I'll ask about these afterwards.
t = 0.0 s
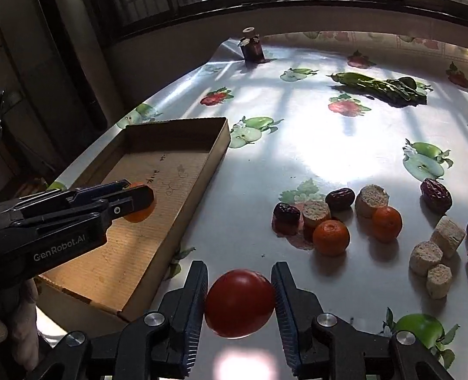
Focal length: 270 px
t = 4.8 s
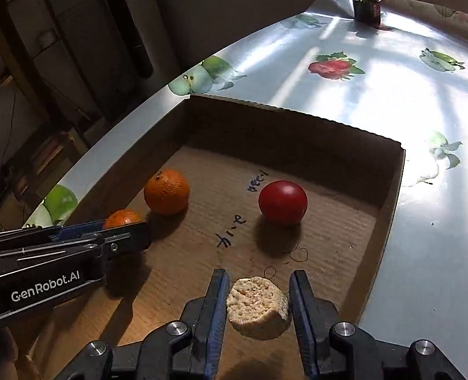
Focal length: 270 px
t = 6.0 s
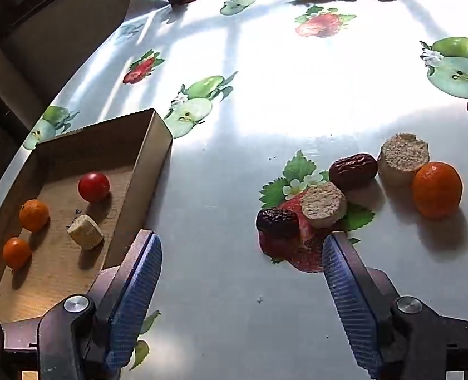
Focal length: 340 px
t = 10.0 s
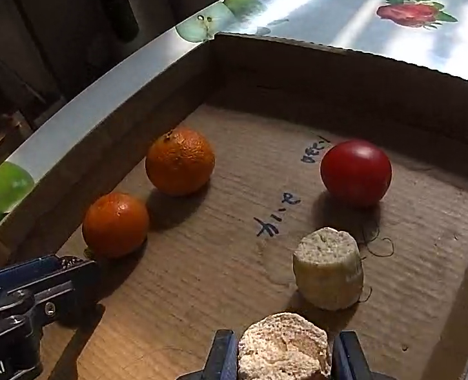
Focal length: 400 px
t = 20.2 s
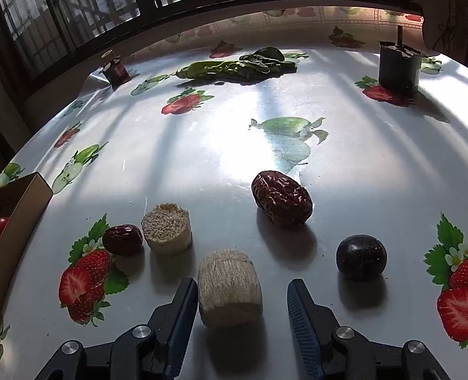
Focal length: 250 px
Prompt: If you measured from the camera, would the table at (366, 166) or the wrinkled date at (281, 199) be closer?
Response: The wrinkled date

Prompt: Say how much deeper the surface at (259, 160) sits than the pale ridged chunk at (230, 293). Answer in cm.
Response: 10.6 cm

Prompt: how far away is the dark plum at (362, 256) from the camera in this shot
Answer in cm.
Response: 10.8 cm

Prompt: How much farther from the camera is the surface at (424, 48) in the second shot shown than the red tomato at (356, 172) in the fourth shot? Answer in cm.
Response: 16.3 cm

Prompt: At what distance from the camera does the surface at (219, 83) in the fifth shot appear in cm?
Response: 35.1 cm

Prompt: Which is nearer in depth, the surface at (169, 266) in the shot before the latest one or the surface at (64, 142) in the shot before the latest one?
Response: The surface at (169, 266) in the shot before the latest one

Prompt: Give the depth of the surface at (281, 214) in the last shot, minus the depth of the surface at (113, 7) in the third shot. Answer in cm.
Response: -121.3 cm

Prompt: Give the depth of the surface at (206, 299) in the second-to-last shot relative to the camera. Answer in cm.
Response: 16.3 cm

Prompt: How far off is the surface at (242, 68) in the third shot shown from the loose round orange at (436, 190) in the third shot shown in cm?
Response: 25.5 cm

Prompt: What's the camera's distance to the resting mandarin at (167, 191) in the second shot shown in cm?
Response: 19.2 cm

